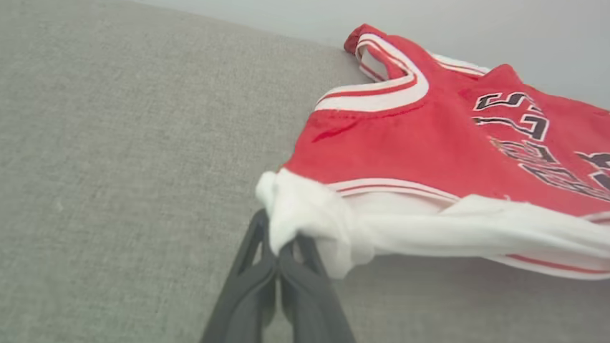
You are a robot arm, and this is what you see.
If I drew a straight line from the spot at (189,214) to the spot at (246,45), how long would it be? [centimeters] 20.0 centimeters
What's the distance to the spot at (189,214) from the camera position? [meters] 0.178 meters
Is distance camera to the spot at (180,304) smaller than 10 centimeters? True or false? False
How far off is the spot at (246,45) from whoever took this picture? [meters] 0.324 meters
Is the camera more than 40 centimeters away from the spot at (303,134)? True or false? False
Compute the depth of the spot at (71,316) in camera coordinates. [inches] 5.2 inches
